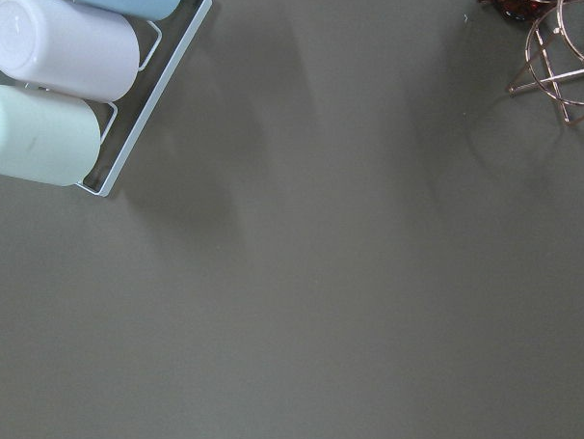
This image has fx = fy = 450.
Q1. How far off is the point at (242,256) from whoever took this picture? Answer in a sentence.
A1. The z-distance from the camera to the point at (242,256) is 0.428 m.

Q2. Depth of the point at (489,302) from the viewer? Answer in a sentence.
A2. The range from the camera to the point at (489,302) is 0.391 m.

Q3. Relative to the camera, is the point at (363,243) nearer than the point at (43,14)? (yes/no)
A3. No.

